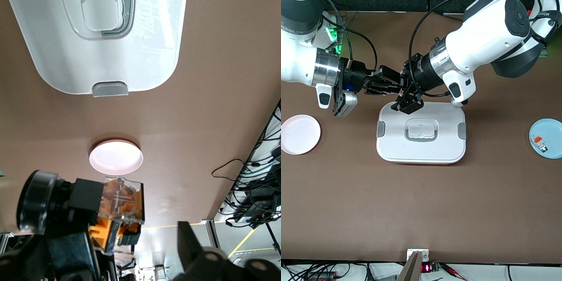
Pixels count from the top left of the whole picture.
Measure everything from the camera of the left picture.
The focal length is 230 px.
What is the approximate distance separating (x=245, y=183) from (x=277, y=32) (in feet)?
2.215

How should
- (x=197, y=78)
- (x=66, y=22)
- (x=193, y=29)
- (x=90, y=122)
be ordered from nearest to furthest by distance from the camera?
(x=66, y=22)
(x=193, y=29)
(x=197, y=78)
(x=90, y=122)

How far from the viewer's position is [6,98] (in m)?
0.570

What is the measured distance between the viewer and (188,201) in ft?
3.595

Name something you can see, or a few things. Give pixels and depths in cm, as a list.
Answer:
- box (97,43): 34.1 cm

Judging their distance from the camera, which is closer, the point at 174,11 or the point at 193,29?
the point at 174,11

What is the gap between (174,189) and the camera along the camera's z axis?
1.006 meters

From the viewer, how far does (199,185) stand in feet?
3.258

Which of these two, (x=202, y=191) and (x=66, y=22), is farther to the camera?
(x=202, y=191)

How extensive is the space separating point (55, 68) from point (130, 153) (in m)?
0.447

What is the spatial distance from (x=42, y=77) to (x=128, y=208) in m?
0.296

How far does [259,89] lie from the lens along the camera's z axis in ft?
2.081

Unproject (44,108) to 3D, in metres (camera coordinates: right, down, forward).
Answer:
(-0.260, -0.088, 0.604)

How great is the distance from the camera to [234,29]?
0.501 metres

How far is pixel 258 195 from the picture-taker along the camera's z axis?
3.439 ft

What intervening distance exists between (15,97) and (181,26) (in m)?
0.451

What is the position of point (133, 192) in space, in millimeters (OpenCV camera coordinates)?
(-6, 43, 185)

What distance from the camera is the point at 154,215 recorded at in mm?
1195
